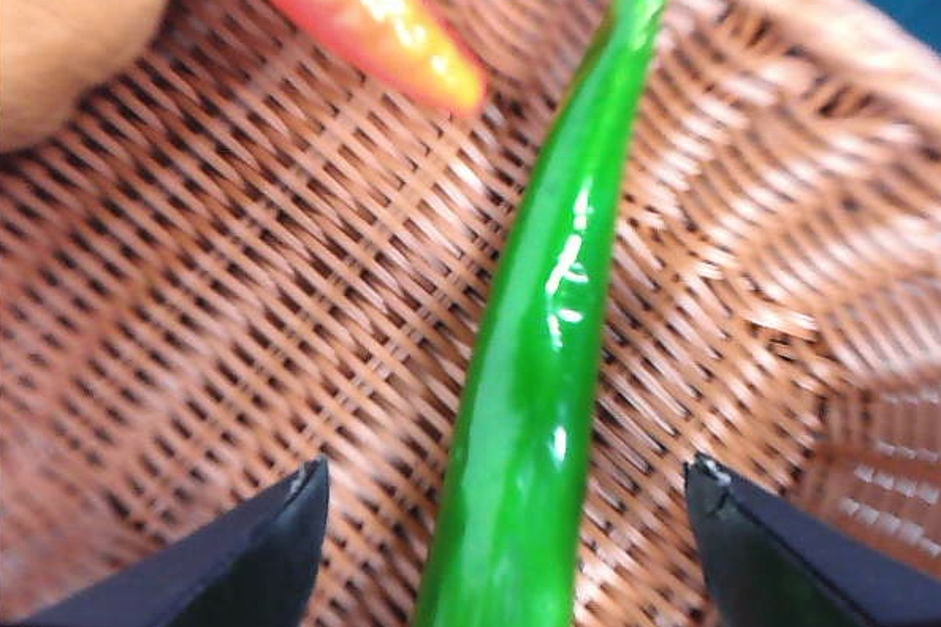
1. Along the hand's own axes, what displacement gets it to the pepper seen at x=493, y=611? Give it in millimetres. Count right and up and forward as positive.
-3, -26, -5
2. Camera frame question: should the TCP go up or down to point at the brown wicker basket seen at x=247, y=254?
up
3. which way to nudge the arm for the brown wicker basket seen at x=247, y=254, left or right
left
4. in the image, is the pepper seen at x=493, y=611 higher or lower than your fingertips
lower
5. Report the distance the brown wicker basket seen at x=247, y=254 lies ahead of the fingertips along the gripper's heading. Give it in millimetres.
57
